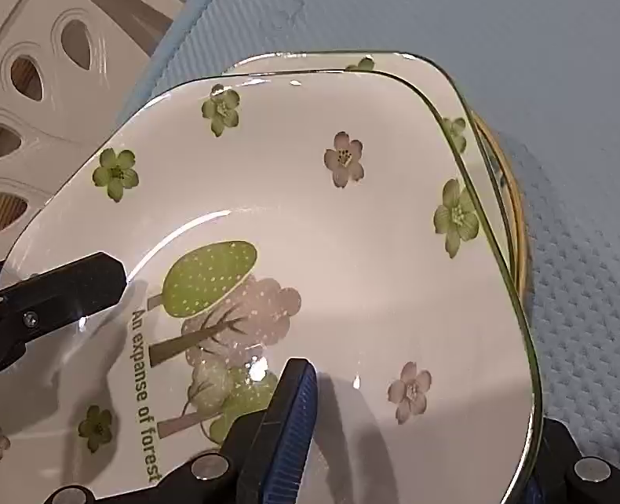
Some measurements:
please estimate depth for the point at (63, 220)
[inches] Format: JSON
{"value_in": 6.9}

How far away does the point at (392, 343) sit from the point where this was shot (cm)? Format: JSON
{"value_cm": 11.8}

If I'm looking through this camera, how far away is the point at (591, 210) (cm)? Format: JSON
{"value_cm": 16.5}

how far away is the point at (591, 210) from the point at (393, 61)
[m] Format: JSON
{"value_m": 0.096}

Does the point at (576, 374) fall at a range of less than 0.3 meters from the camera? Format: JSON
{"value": true}

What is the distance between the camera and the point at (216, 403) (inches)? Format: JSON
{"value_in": 5.5}

